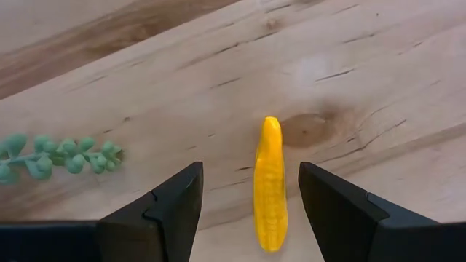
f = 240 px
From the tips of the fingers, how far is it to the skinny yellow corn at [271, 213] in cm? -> 2.1
